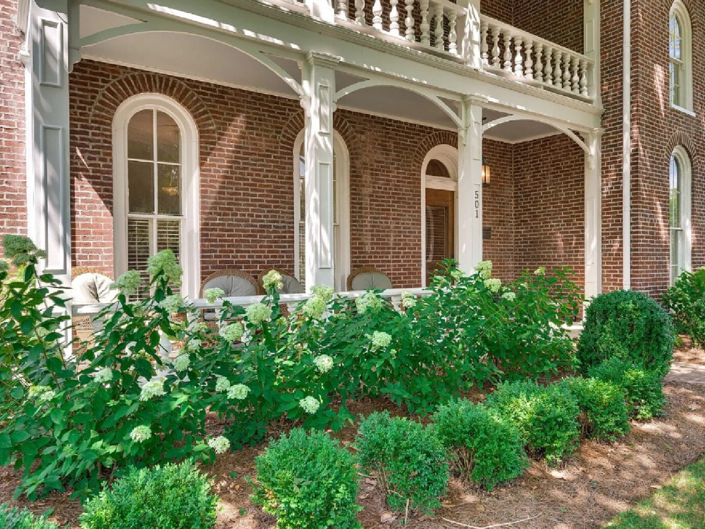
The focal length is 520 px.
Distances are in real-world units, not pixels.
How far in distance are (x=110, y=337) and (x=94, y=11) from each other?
3708 mm

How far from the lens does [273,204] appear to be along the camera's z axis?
768 centimetres

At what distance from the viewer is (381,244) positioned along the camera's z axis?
8.89 metres

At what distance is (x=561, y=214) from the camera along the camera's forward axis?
32.9 ft

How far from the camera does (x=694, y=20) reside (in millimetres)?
10134

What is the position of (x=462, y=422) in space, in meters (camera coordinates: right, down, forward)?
(0.66, 0.95, 3.13)

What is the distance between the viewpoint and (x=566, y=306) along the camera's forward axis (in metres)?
5.34

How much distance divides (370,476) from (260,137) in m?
5.82

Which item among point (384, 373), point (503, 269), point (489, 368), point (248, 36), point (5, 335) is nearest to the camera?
point (5, 335)

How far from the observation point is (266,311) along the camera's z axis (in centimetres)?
309

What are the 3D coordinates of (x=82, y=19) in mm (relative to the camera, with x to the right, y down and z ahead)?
(-2656, -2411, 5131)

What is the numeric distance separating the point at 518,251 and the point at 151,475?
9657 millimetres

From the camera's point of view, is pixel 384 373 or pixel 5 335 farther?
pixel 384 373

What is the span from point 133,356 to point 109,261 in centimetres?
398

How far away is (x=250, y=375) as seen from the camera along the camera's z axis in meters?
3.03

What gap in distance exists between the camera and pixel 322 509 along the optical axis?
2.32 meters

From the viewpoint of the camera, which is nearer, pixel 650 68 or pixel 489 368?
pixel 489 368

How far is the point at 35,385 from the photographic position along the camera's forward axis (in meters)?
2.79

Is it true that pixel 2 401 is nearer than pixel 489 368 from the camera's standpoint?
Yes

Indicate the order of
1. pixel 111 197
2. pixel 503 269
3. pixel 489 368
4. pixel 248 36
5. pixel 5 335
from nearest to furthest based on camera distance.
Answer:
pixel 5 335
pixel 489 368
pixel 248 36
pixel 111 197
pixel 503 269

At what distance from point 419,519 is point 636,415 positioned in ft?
8.70

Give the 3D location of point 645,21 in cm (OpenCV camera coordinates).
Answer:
(498, -413, 878)

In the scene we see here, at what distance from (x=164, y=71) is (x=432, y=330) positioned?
507 centimetres
